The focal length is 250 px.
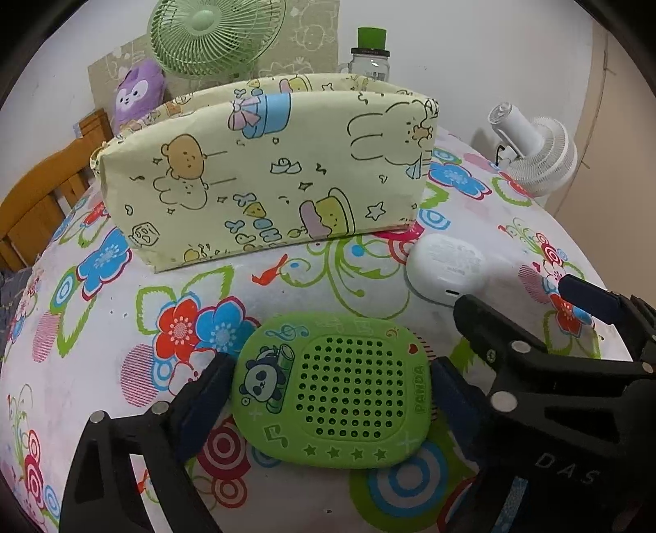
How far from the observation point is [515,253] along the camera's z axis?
0.556 feet

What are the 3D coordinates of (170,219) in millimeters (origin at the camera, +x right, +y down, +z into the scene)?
(-92, -38, 120)

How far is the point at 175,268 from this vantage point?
0.154m

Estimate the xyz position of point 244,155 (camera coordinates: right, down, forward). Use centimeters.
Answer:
(-4.1, -6.3, 10.4)

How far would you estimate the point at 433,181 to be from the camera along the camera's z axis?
22.9 centimetres

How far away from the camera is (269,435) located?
8.9 cm

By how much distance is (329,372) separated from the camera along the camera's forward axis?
0.108 meters

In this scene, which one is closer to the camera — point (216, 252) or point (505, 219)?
point (216, 252)

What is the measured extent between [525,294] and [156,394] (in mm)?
243

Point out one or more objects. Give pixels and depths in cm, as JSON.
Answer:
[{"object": "flat green plastic panda speaker", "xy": [334, 396], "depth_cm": 10.1}]

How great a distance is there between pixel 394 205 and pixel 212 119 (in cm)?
11.8

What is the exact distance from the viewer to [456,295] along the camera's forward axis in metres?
0.129

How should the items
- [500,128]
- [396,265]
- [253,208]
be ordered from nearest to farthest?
[253,208] → [396,265] → [500,128]

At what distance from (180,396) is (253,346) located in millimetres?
46

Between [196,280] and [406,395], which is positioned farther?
[196,280]

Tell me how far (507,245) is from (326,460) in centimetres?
20.5

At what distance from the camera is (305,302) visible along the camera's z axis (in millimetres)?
140

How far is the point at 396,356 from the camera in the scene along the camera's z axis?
11.3 centimetres
